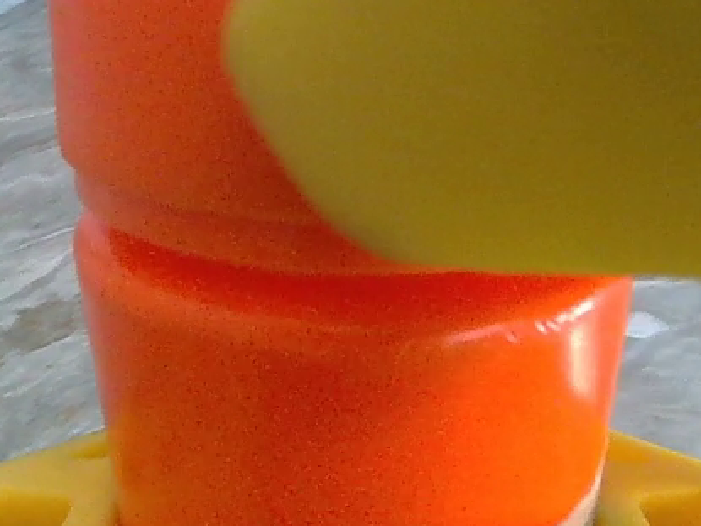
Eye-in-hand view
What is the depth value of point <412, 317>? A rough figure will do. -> 2 in
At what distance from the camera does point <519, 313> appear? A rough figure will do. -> 2 in
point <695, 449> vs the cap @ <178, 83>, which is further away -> point <695, 449>
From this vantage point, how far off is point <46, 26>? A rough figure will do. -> 19 in
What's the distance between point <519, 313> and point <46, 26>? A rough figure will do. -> 21 in
